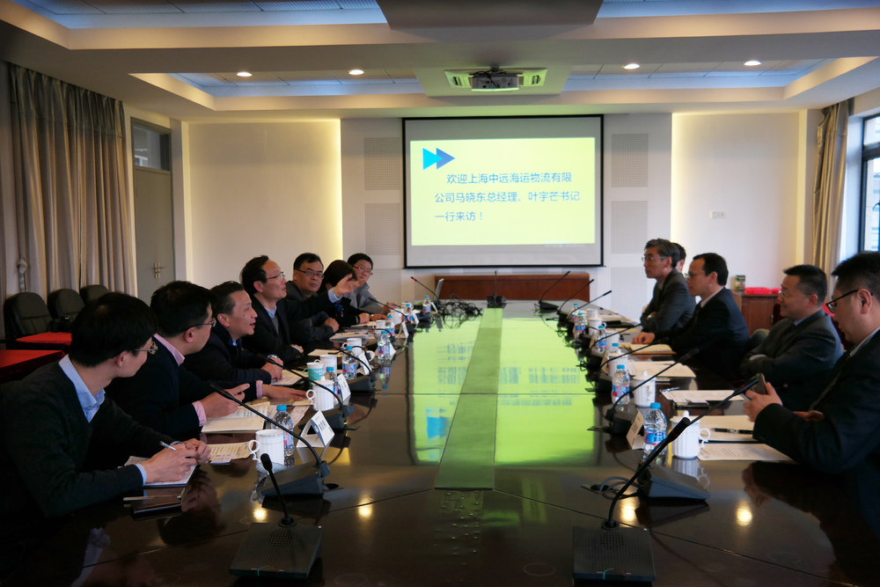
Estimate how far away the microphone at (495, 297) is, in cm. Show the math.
Edge pixels: (496, 270), (496, 307)
Real size parallel to the image plane ≈ 35.5 cm
Size in the image = 307 - 270 = 37 px
Focal length ≈ 880 px
Depth = focal length × real size / size in the image = 880 × 35.5 / 37 = 844.3 cm
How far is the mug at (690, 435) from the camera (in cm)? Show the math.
Edge pixels: (686, 411), (686, 459)
Real size parallel to the image plane ≈ 13.9 cm
Size in the image = 459 - 411 = 48 px
Depth = focal length × real size / size in the image = 880 × 13.9 / 48 = 254.8 cm
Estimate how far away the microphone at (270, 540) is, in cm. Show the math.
Edge pixels: (267, 454), (233, 574)
Real size parallel to the image plane ≈ 23.9 cm
Size in the image = √((267 - 233)² + (574 - 454)²) = 125 px
Depth = focal length × real size / size in the image = 880 × 23.9 / 125 = 168.3 cm
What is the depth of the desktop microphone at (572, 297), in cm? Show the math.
Edge pixels: (556, 311), (593, 278)
Real size parallel to the image plane ≈ 36.0 cm
Size in the image = √((593 - 556)² + (311 - 278)²) = 50 px
Depth = focal length × real size / size in the image = 880 × 36.0 / 50 = 633.6 cm
